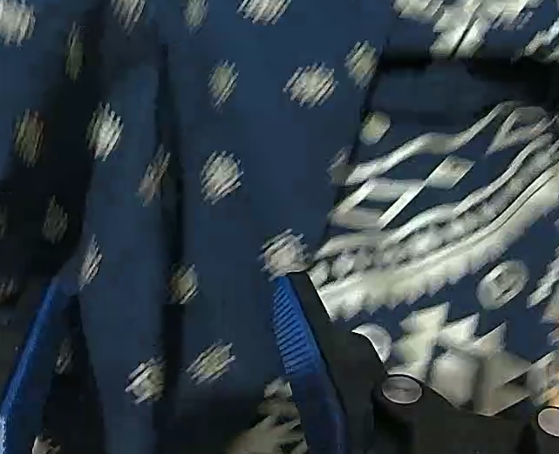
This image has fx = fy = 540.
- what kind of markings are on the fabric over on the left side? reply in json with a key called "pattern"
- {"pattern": "scattered pale spots"}
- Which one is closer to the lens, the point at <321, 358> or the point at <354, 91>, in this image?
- The point at <321, 358>.
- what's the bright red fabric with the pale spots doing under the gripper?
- the spotted fabric is actually navy blue, not red.
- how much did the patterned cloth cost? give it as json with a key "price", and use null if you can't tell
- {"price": null}
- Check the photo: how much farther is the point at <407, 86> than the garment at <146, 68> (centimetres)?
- Roughly 3.4 centimetres.
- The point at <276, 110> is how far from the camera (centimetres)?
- Roughly 14.0 centimetres.
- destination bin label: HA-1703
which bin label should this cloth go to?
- it should go to the bin labelled HA-1703.
